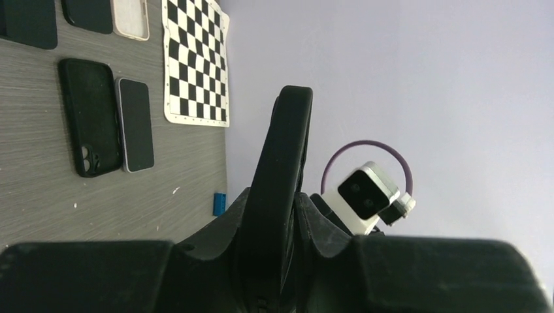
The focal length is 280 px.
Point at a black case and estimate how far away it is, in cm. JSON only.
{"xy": [85, 75], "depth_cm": 36.4}
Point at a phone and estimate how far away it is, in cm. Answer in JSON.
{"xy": [133, 98], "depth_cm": 44.9}
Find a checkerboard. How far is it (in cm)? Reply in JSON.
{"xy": [195, 19], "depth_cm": 65.5}
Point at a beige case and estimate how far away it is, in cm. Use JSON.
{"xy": [129, 19], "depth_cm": 44.1}
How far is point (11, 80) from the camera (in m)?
0.285
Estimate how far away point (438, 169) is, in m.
0.785
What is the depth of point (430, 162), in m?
0.786
